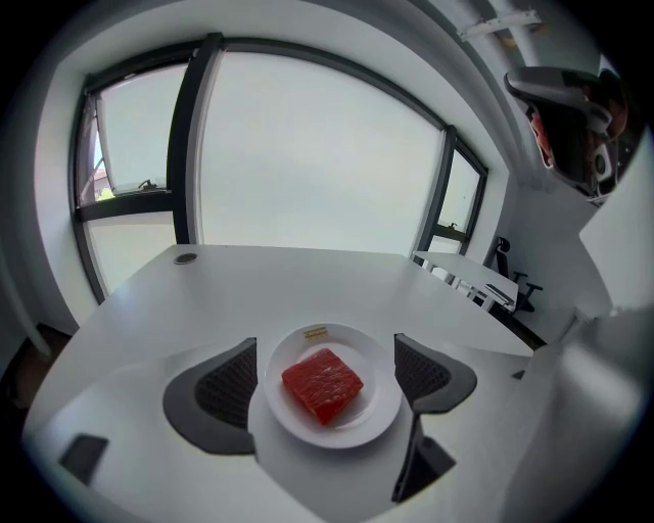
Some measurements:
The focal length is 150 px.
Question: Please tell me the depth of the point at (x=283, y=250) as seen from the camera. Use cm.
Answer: Around 48.6 cm

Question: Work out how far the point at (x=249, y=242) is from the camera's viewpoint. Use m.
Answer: Around 0.813 m

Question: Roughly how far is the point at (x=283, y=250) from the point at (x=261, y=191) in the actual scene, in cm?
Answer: Around 45.3 cm

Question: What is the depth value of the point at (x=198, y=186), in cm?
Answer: Around 57.9 cm

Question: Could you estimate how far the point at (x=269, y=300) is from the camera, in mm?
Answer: Around 271 mm

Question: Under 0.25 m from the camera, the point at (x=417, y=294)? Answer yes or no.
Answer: No

